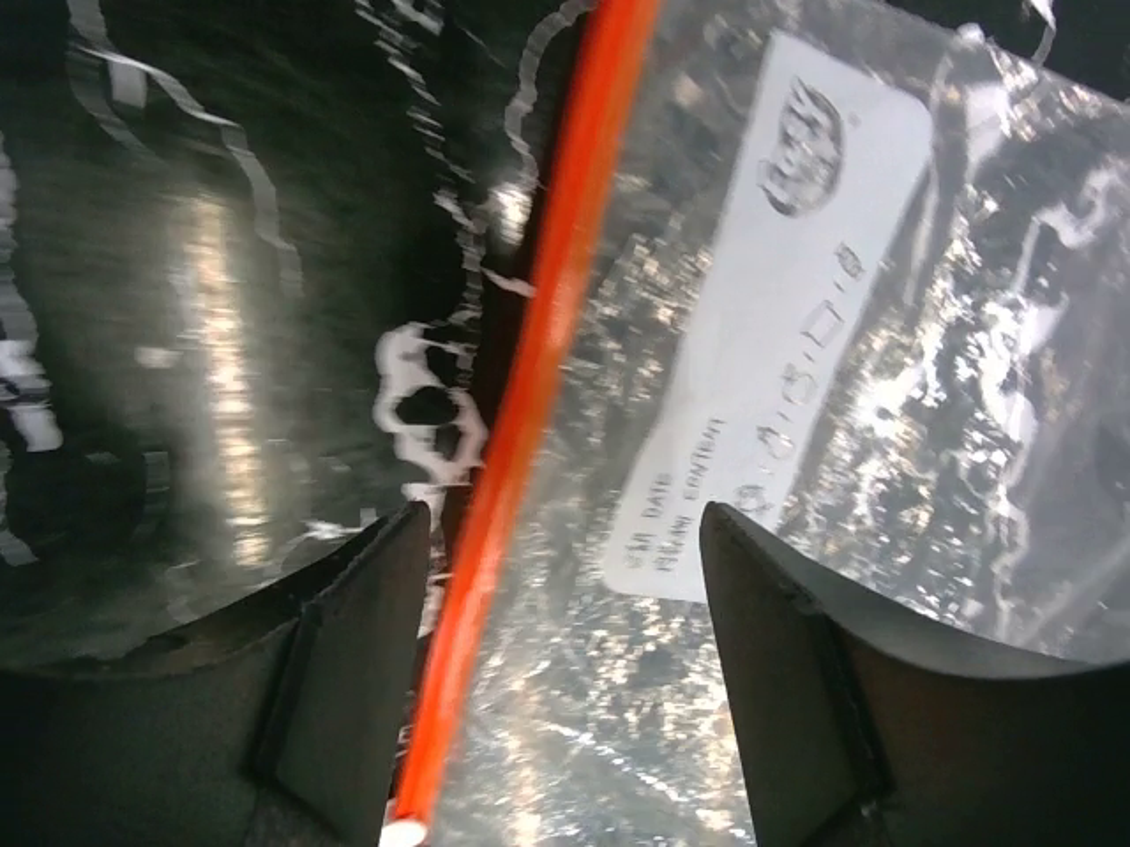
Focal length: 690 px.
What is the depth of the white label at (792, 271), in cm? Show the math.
Actual span ≈ 14.9 cm
Edges: (686, 599), (858, 71)
Span in pixels = √((858 - 686)² + (599 - 71)²) = 555 px
Depth = focal length × actual span / span in pixels = 690 × 14.9 / 555 = 18.5 cm
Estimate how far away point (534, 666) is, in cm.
21.0
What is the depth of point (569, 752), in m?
0.225
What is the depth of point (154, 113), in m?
0.141
